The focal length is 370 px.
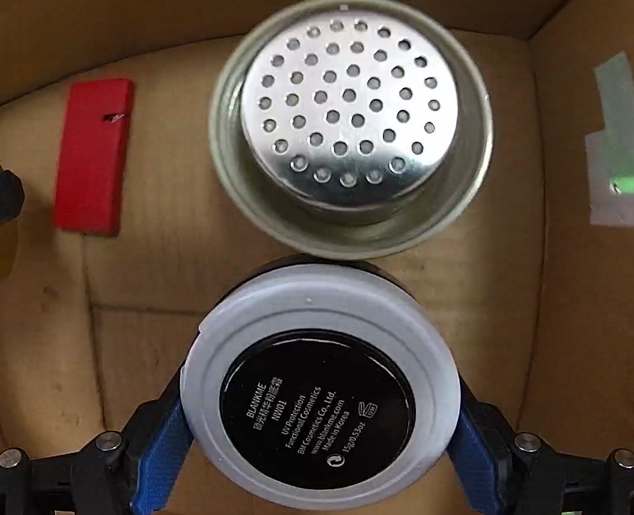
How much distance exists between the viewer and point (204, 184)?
0.436ft

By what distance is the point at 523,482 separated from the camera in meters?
0.059

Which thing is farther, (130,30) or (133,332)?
(133,332)

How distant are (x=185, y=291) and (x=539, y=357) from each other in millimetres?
143

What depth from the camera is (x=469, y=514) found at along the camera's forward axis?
0.134 meters

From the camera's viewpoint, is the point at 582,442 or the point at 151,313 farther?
the point at 151,313

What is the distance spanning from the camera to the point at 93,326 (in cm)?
14.8

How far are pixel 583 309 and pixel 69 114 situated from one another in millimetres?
215

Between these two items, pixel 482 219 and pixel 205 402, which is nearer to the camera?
pixel 205 402

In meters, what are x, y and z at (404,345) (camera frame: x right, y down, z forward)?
(0.020, 0.020, 0.081)

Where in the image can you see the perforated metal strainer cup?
[350,125]

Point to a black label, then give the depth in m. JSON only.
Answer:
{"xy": [320, 387], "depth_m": 0.084}

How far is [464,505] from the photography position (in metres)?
0.134

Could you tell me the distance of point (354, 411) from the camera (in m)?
0.084

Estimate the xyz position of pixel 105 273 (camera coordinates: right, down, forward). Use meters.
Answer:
(-0.093, 0.006, 0.143)

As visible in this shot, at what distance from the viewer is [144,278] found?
0.141m

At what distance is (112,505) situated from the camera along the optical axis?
50 millimetres

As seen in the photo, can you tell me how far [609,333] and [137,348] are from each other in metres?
0.181

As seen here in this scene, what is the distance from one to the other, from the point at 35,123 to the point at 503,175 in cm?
21.2
